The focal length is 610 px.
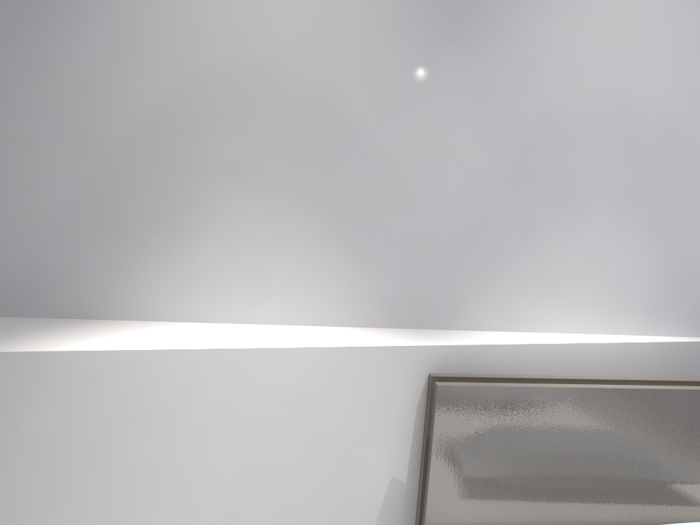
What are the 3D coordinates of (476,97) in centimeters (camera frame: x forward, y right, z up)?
(162, 34, 44)

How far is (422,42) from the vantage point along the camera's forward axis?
1.58 m

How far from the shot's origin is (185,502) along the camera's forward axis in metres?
1.52

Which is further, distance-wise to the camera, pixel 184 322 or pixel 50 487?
pixel 184 322

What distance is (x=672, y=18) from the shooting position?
1.65 meters

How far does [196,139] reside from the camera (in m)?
1.55

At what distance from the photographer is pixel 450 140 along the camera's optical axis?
5.37 ft

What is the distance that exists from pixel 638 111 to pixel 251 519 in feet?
5.00

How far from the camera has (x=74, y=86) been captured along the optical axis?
4.87ft

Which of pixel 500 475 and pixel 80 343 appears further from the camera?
pixel 500 475

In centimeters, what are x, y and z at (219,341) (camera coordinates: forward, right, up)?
(151, -33, -20)

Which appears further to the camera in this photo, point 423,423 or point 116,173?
point 423,423

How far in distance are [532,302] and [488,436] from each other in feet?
1.38

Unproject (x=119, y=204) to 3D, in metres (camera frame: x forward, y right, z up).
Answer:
(1.55, -0.59, 0.15)

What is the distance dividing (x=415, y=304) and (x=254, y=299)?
1.48ft

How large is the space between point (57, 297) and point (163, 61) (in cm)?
67

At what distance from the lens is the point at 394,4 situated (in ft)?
5.07

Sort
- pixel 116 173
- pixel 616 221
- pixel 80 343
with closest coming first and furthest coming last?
pixel 80 343 → pixel 116 173 → pixel 616 221

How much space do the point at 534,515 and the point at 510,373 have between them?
38 centimetres

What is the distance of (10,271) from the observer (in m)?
1.55

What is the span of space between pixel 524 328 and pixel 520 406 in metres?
0.28

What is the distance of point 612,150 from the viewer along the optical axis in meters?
1.70

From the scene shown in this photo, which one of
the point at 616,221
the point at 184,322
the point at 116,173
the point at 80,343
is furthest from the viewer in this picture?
the point at 616,221
